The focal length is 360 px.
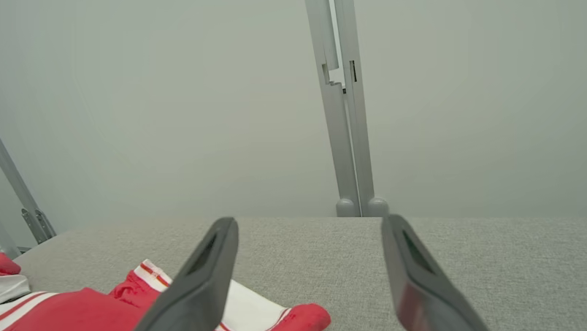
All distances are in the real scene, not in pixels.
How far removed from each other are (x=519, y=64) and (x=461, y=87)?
83 millimetres

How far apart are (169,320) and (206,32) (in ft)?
2.307

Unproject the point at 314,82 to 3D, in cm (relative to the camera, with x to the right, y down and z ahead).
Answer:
(3.9, -14.8, 66.1)

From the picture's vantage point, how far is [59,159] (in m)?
1.004

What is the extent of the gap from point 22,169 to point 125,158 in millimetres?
444

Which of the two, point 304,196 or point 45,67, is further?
point 45,67

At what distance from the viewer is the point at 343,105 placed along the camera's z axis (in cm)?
65.7

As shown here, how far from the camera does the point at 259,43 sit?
671mm

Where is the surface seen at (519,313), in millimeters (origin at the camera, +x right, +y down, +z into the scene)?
(153, 99, 232)

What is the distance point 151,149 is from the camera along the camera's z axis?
86.6 centimetres

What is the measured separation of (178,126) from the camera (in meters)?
0.808

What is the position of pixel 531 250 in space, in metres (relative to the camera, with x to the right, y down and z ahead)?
(0.201, 0.071, 0.293)

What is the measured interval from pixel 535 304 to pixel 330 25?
511 millimetres

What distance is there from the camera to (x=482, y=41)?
543 millimetres

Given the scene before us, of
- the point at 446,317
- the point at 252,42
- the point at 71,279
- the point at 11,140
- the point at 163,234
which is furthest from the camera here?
the point at 11,140

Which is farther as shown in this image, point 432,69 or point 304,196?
point 304,196

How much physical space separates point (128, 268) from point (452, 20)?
0.554m

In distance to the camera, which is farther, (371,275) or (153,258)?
(153,258)

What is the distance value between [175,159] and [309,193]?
331mm

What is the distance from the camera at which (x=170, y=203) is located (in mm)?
912

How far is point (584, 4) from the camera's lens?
0.483 m

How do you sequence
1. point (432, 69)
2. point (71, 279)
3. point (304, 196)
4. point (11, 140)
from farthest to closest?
point (11, 140) > point (304, 196) > point (432, 69) > point (71, 279)

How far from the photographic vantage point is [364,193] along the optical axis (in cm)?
70.7
